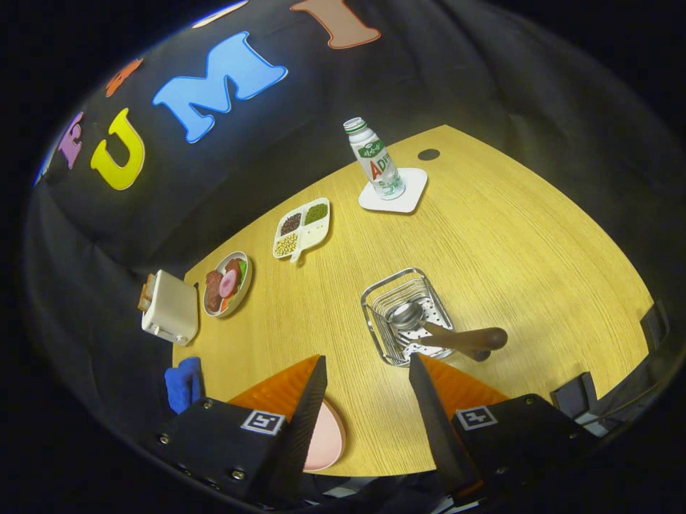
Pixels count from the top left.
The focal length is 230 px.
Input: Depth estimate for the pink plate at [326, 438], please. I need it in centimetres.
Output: Its depth is about 22.3 cm.
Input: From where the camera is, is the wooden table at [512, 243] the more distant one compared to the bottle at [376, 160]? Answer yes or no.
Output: No
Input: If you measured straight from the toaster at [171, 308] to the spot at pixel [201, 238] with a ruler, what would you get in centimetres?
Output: roughly 35.7 cm
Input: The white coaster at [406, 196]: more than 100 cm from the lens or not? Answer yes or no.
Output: No
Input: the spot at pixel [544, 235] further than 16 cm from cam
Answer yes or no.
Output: Yes
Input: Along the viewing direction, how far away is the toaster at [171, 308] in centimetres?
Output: Roughly 46.9 cm.
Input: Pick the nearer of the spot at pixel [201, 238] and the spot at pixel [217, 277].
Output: The spot at pixel [217, 277] is closer.
